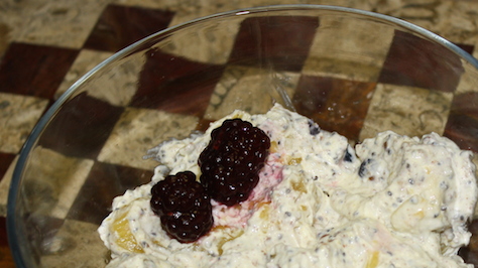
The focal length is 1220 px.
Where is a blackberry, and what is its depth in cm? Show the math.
Position in the image: (233, 160)
Endpoints: (219, 201), (247, 121)
Span in pixels = √((247 - 219)² + (201 - 121)²) = 85 px
Real span ≈ 2.7 cm
Distance = focal length · real span / span in pixels = 1220 · 2.7 / 85 = 38.8 cm
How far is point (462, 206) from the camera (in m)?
0.396
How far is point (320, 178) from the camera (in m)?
0.414
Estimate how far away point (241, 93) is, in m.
0.452
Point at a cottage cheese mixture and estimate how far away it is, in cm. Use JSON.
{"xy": [292, 253], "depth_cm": 37.9}
